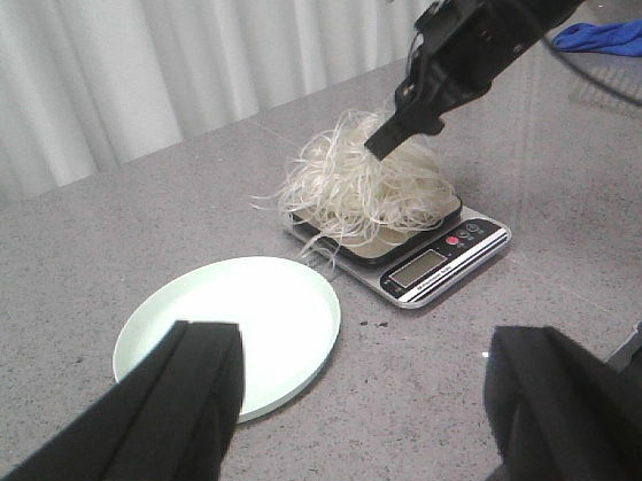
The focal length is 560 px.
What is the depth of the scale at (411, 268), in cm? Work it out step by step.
True size: about 15.3 cm
Opposite edges: (355, 277), (510, 232)
Size in pixels = sqrt((510 - 355)^2 + (277 - 232)^2) = 161 px
Distance = focal length * true size / size in pixels = 560 * 15.3 / 161 = 53.2 cm
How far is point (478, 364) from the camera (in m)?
0.432
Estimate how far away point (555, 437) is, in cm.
8.2
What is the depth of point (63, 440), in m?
0.076
